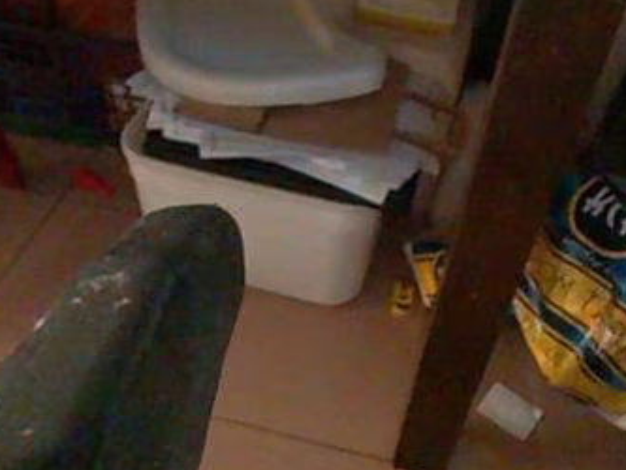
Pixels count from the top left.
1. What's the distance from my viewpoint to the wooden table at (x=508, y=128) in m?
0.494
2. What's the distance from my viewpoint to the yellow bag at (x=594, y=292) in m?
0.823
3. What's the distance from my viewpoint to pixel (x=155, y=70) in m?
0.876
4. What's the distance from my viewpoint to pixel (x=219, y=297) in m?
0.093
5. What's the distance from my viewpoint to pixel (x=164, y=81) in m?
0.873
6. What's the distance from my viewpoint to pixel (x=598, y=361) in m?
0.805
